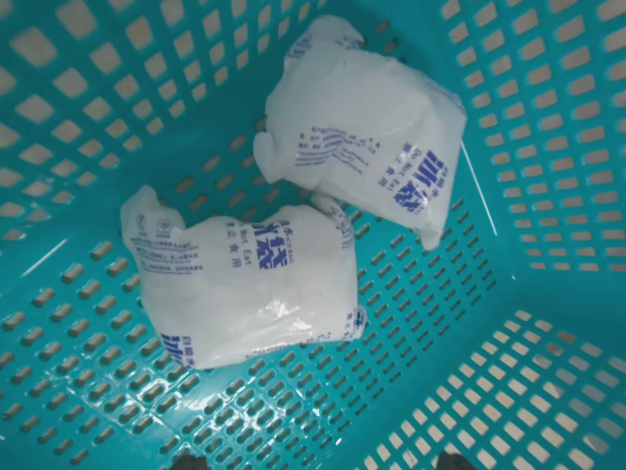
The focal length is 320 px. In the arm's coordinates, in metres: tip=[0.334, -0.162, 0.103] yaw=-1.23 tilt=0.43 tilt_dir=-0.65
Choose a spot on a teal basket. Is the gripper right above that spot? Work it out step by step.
Teal basket: at (168, 399)
Going straight down, the gripper lands at: (253, 340)
Error right in the picture ≈ -0.047 m
Error up in the picture ≈ -0.026 m
Picture right, in the arm's axes = (cos(yaw), sin(yaw)) = (cos(-1.23), sin(-1.23)) = (0.334, -0.942)
Picture up, in the arm's axes = (-sin(yaw), cos(yaw)) = (0.942, 0.334)
Move = error right * picture right + error up * picture up = -0.047 * (0.334, -0.942) + (-0.026) * (0.942, 0.334) = (-0.040, 0.036) m
Goal = tip + move = (0.334, -0.162) + (-0.040, 0.036) = (0.294, -0.126) m
Distance to move = sqrt((-0.040)^2 + 0.036^2) = 0.054 m
Lined up (within 0.02 m)? 0.054 >= 0.02, so no
